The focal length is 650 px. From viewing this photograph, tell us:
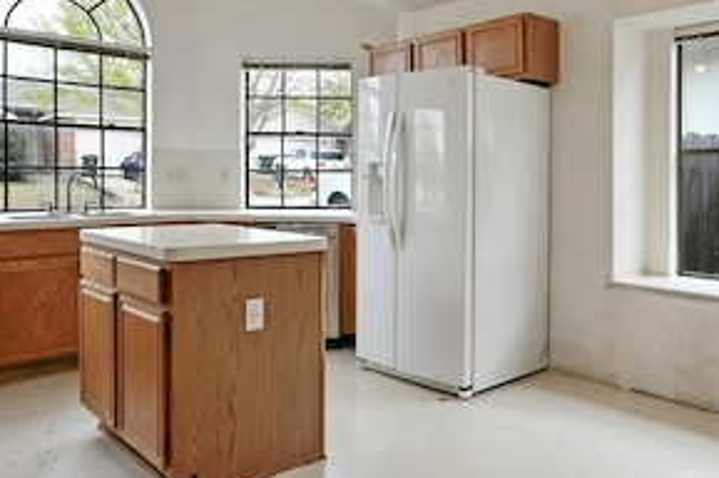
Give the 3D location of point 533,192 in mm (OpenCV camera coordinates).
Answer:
(1061, -282, 3778)

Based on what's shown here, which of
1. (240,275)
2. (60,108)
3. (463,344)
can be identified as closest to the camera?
(240,275)

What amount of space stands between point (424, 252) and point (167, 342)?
156cm

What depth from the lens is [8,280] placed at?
4106mm

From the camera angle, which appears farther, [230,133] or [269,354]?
[230,133]

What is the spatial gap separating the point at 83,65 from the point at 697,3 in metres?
4.06

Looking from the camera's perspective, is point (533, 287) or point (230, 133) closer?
point (533, 287)

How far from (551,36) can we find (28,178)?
358 centimetres

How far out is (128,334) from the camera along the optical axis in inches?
111

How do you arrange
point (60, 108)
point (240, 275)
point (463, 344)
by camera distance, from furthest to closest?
1. point (60, 108)
2. point (463, 344)
3. point (240, 275)

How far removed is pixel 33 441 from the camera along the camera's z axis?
10.7ft

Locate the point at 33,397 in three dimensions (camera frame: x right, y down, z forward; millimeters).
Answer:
(-1661, 808, 3925)

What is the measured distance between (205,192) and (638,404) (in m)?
3.46

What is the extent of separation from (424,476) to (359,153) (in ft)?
6.54

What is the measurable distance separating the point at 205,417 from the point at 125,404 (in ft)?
1.57

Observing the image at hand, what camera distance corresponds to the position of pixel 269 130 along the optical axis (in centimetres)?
533

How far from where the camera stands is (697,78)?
3509 millimetres

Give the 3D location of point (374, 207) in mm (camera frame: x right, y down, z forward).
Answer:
(123, -199, 3934)

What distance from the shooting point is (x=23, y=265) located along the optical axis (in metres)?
4.14

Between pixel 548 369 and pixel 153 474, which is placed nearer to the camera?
pixel 153 474

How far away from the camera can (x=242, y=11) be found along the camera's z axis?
5.14 metres

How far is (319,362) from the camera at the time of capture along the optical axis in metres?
2.79

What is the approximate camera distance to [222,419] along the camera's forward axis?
260 cm
